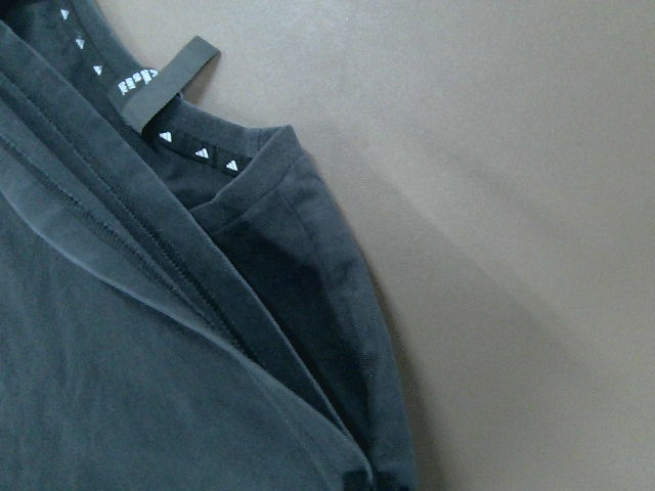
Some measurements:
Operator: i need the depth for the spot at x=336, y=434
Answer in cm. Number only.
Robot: 18.7
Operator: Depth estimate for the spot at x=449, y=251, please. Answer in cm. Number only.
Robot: 20.1
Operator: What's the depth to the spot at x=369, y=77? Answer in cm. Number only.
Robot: 21.3
